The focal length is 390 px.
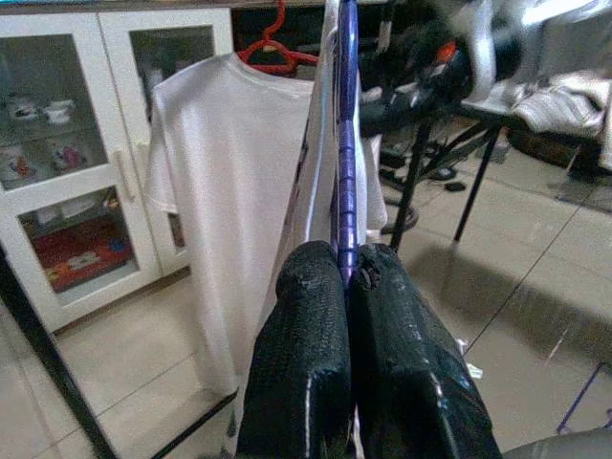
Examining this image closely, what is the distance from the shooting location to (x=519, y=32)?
10.96 inches

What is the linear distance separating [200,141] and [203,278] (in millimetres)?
271

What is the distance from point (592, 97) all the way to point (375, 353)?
86.8 cm

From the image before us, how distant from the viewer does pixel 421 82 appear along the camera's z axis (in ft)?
0.92

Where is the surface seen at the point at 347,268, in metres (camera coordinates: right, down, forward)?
(0.009, 0.008, 0.085)

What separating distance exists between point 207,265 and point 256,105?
312mm

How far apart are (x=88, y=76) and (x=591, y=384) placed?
1.54 meters

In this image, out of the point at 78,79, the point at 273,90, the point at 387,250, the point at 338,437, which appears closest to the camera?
the point at 338,437

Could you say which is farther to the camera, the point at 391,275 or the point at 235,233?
the point at 235,233

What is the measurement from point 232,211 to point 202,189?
0.226ft

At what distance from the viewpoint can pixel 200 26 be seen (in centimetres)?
103.8

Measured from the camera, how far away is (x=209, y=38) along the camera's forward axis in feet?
3.50

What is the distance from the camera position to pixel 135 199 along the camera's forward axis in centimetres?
109.3

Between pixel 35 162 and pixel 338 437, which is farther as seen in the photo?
pixel 35 162

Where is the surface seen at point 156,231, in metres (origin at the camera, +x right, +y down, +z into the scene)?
(-0.473, 0.001, 1.208)

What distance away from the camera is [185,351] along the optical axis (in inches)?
43.81

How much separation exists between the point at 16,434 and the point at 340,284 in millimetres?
1155

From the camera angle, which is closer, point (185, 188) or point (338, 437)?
point (338, 437)

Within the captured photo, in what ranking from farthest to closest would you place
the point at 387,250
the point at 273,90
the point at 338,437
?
the point at 273,90
the point at 387,250
the point at 338,437

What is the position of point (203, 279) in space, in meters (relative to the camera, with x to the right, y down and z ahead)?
(-0.204, 0.094, 0.755)

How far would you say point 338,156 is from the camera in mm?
123

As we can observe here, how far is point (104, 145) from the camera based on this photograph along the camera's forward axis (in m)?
0.97

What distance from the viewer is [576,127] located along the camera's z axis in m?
0.71
